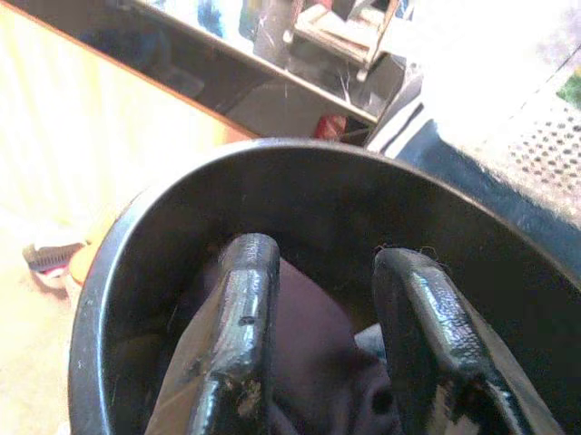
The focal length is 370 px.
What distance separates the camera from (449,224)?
0.993ft

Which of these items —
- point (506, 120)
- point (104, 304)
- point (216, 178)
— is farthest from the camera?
point (506, 120)

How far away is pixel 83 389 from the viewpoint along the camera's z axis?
0.103 meters

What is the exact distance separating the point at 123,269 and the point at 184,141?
1.753 feet

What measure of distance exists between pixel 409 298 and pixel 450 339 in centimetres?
1.2

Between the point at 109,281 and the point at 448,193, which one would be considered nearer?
the point at 109,281

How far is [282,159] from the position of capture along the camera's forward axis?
0.849 feet

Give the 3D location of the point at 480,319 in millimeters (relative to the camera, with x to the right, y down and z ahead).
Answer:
(35, 18, 67)

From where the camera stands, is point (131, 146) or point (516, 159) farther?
point (131, 146)

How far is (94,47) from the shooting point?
585mm

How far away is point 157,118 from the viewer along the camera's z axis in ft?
2.097

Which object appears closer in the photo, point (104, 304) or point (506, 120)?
point (104, 304)

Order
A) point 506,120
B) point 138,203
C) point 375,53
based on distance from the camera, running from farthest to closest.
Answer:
point 375,53
point 506,120
point 138,203

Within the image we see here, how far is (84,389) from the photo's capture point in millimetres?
103

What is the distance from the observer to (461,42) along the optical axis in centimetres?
28.7

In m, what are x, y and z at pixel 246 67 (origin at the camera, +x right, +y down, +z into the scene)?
(-0.058, -0.197, 0.472)

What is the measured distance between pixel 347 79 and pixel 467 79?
0.203m

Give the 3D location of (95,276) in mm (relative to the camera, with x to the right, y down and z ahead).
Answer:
(-71, 21, 134)

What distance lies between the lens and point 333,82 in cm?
45.5

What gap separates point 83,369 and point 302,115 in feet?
1.350

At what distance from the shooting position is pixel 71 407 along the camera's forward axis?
9.8 cm

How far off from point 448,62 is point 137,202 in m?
0.271

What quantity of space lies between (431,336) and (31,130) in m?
1.017
